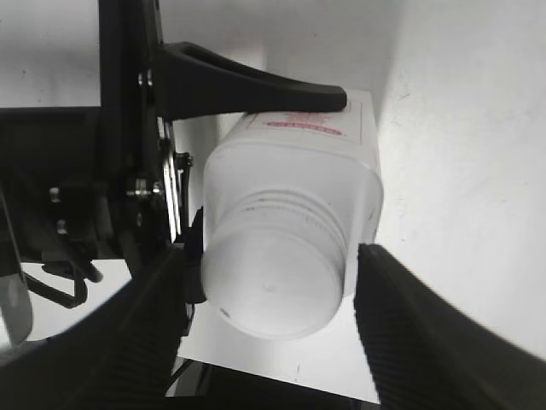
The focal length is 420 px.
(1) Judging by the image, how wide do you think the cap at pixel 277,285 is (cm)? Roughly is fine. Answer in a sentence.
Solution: The span of the cap at pixel 277,285 from edge to edge is 4 centimeters.
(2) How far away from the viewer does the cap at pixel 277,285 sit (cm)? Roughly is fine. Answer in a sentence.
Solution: From the viewpoint of this photo, the cap at pixel 277,285 is 12 centimeters away.
